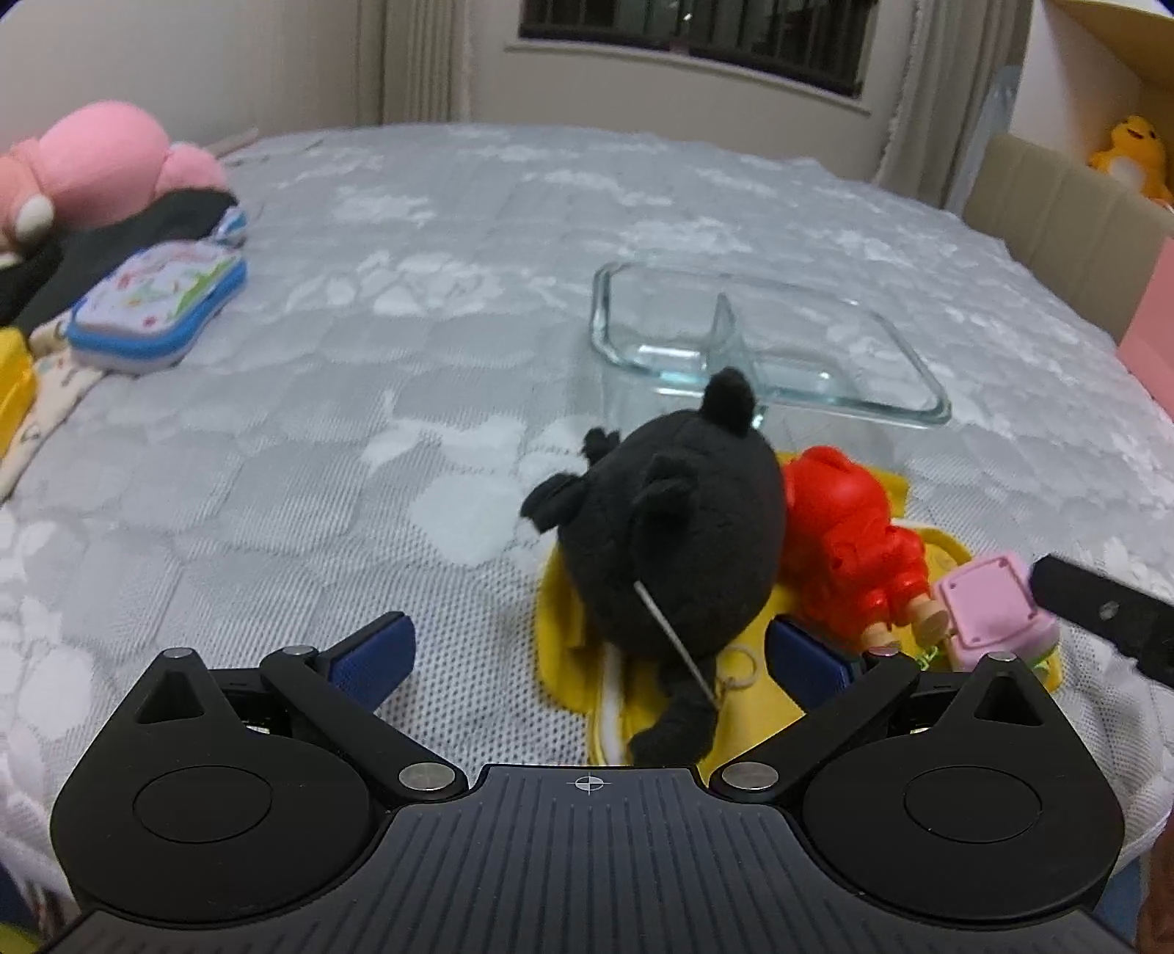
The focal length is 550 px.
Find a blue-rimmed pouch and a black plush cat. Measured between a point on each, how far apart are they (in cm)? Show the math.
Blue-rimmed pouch: pixel (162, 301), depth ≈ 28.5 cm
Black plush cat: pixel (683, 536), depth ≈ 13.8 cm
Gap across the image ≈ 35.3 cm
Depth gap = 28.5 − 13.8 = 14.7 cm
Distance = √(gap across the image² + depth gap²) = √(35.3² + 14.7²) = 38.2 cm
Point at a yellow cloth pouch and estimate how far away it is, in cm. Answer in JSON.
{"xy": [573, 624], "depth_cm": 17.7}
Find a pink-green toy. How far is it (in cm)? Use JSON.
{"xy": [991, 610], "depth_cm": 16.2}
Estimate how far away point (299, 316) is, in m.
0.34
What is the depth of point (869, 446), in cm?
29.0
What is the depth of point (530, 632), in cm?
18.7
